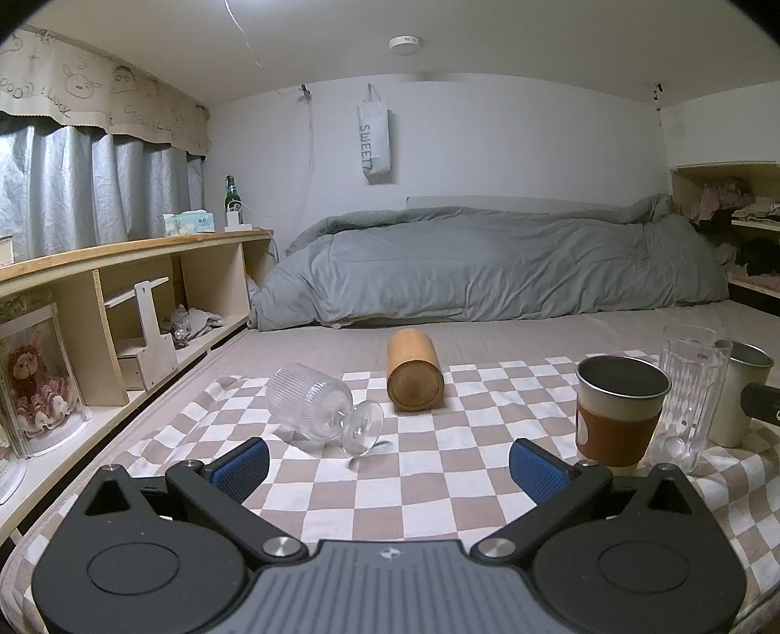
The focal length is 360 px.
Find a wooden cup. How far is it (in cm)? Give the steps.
Pixel: (415, 382)
Opposite edges: (386, 370), (440, 369)
Size in pixels = sqrt((440 - 386)^2 + (370 - 369)^2) = 54 px
Actual size ≈ 6.3 cm
Distance from the camera = focal length * actual size / size in pixels = 360 * 6.3 / 54 = 42.0 cm
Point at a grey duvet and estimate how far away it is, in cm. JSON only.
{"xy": [442, 263], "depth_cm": 110.8}
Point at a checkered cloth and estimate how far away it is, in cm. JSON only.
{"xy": [434, 476], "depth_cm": 31.7}
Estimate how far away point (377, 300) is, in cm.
106.2
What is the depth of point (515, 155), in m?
1.309
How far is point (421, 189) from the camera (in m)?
1.369
